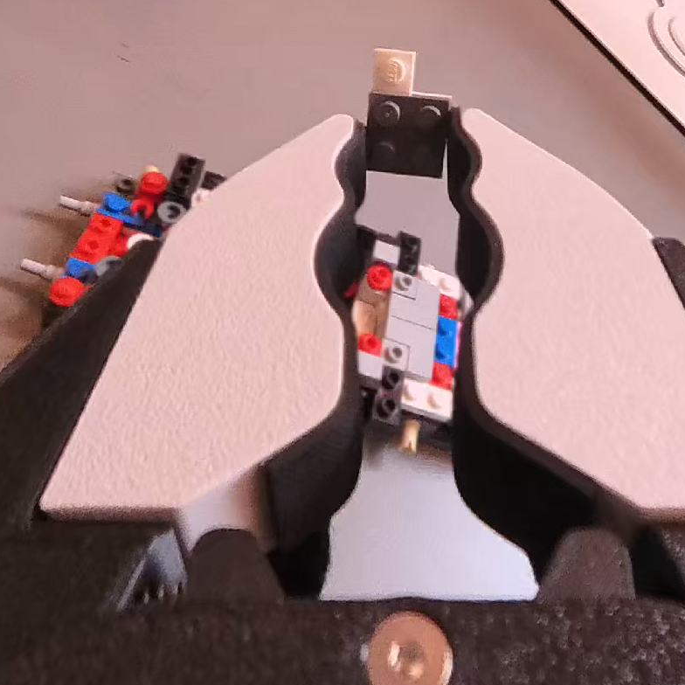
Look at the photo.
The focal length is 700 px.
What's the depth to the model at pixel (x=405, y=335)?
21.2 centimetres
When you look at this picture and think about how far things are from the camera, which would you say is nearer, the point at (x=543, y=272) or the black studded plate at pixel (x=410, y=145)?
the point at (x=543, y=272)
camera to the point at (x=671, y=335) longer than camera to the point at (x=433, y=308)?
no
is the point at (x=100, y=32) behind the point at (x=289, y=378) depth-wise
yes
